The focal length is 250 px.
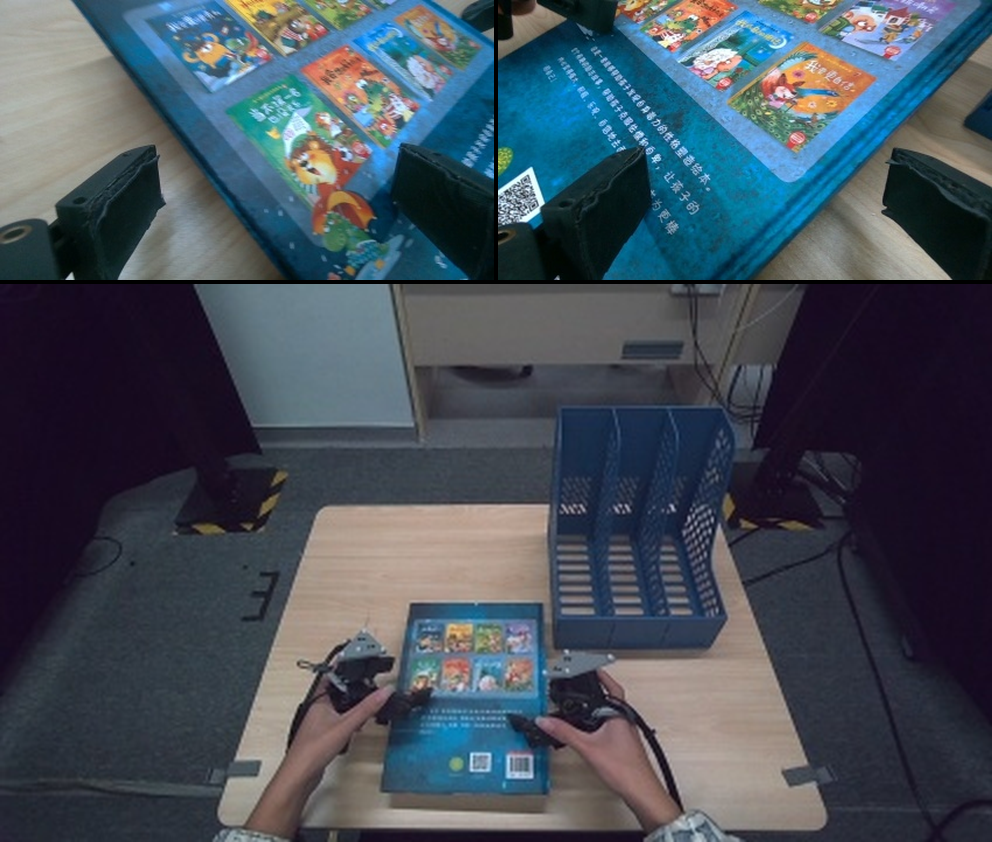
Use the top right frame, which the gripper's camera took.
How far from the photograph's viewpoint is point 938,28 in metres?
0.115

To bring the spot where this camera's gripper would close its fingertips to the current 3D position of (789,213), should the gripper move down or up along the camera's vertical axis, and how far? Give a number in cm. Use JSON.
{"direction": "down", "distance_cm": 1.8}

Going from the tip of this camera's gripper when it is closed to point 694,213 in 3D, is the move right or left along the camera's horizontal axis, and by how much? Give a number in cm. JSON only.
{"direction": "left", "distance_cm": 2.7}

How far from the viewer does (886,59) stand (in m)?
0.111

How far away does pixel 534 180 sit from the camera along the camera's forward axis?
114 millimetres

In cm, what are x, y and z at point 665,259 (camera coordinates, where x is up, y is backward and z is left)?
(-4.1, -8.6, 2.6)

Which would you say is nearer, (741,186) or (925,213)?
(925,213)

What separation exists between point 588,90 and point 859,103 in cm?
13.8

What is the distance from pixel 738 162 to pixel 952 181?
0.065m

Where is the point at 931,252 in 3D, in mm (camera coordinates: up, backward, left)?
(-30, -68, -51)

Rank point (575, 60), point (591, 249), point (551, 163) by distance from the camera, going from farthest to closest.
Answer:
point (575, 60) → point (551, 163) → point (591, 249)

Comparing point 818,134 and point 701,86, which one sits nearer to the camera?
point 818,134

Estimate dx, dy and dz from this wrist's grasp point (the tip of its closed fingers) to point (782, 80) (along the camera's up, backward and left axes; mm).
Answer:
(33, -2, -9)

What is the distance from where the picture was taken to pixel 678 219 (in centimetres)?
9.2

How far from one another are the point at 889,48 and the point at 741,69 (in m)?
0.069

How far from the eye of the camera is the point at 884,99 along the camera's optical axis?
0.331 feet

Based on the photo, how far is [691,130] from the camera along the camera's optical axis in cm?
10.9

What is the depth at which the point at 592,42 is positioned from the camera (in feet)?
0.530

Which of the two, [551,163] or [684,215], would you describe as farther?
[551,163]

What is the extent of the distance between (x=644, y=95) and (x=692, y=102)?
28 millimetres

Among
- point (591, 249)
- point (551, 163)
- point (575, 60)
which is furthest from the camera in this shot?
point (575, 60)

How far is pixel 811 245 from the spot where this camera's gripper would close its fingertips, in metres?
0.051

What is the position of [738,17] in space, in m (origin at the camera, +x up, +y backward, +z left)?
(0.070, -0.145, 0.003)

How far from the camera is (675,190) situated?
0.093 metres

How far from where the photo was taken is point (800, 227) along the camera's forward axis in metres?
0.085

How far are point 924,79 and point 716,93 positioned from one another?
0.289 feet

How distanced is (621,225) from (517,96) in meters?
0.132
